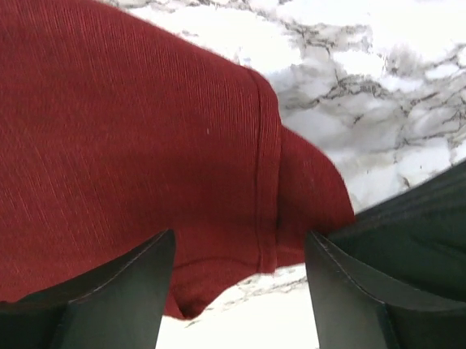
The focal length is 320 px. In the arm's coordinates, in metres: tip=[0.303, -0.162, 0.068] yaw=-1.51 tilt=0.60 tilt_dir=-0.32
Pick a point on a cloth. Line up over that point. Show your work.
Cloth: pixel (131, 134)
Spot straight below the gripper: (228, 217)
Gap right in the picture ≈ -0.045 m
Gap up in the picture ≈ 0.046 m
Picture right, in the arm's axes = (cos(yaw), sin(yaw)) = (cos(-1.51), sin(-1.51)) = (0.061, -0.998)
Picture up, in the arm's axes = (-sin(yaw), cos(yaw)) = (0.998, 0.061)
Move = gap right * picture right + gap up * picture up = -0.045 * (0.061, -0.998) + 0.046 * (0.998, 0.061) = (0.043, 0.048) m
New position = tip + move = (0.303, -0.162) + (0.043, 0.048) = (0.346, -0.114) m
Distance to move = sqrt(0.043^2 + 0.048^2) = 0.064 m
Lined up to begin with (within 0.02 m)? 0.064 >= 0.02, so no
